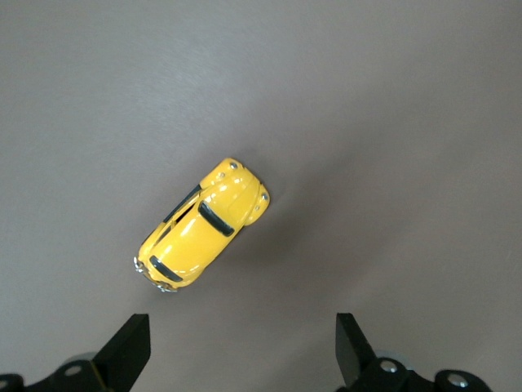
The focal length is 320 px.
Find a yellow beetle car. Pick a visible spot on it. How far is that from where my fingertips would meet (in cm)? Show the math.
Where the fingertips would meet: at (243, 319), depth: about 16.4 cm
Yellow beetle car: at (229, 199), depth: about 21.2 cm
Forward = object depth - fingertip depth = 21.2 - 16.4 = 4.8 cm
Right of the fingertips: about -1.2 cm
Down from the fingertips: about -6.2 cm
Distance = sqrt(forward^2 + right^2 + down^2) = sqrt(4.8^2 + (-1.2)^2 + (-6.2)^2) = 7.9 cm
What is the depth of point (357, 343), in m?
0.120
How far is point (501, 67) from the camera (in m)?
0.239
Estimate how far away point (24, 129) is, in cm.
21.2
